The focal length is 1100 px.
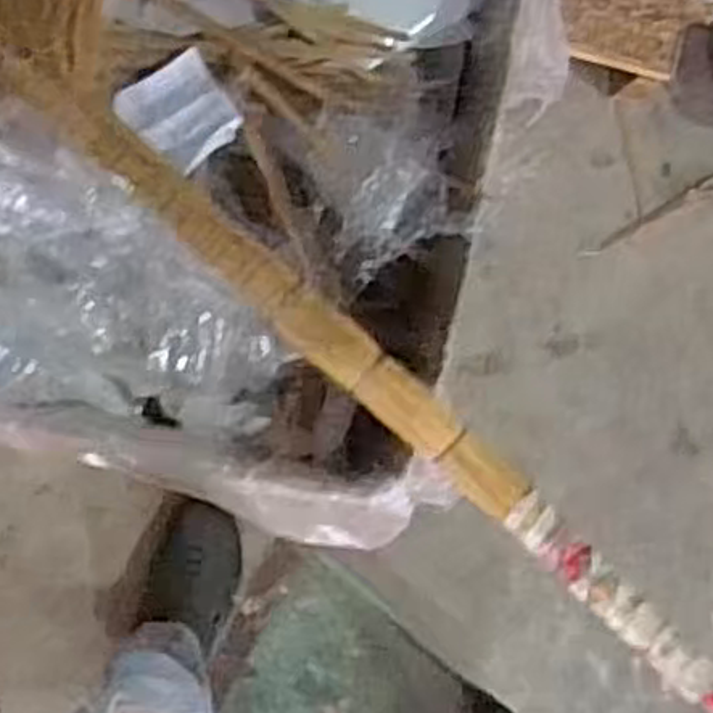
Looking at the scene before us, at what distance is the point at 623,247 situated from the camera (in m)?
1.373

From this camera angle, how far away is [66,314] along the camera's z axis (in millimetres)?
837

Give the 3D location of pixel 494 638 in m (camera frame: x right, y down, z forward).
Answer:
(0.169, 0.344, 1.341)

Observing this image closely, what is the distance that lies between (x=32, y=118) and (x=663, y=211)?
2.902 ft

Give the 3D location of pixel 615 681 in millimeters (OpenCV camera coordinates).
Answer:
(312, 392, 1320)

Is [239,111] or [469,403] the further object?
[469,403]

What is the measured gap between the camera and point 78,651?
124.2 cm

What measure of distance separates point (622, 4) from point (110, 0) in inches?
24.49

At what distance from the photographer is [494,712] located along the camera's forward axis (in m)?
1.258

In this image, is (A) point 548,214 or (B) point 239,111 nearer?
(B) point 239,111

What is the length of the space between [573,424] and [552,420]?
2.7cm

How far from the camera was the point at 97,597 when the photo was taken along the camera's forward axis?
1251mm

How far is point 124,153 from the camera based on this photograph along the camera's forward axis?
78.8 centimetres

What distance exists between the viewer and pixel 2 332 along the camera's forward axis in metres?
0.773

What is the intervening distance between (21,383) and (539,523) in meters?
0.395

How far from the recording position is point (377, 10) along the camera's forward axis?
90.4cm

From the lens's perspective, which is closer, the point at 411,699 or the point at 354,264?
the point at 354,264

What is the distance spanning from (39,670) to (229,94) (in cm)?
72.3

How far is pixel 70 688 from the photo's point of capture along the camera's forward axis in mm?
1235

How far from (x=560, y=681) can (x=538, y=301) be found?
46.9 centimetres

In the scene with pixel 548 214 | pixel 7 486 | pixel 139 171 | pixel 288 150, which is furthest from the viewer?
pixel 548 214

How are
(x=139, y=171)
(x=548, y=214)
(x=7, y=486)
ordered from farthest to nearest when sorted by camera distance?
(x=548, y=214) > (x=7, y=486) > (x=139, y=171)

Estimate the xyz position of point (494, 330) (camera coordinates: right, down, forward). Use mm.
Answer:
(171, -32, 1351)
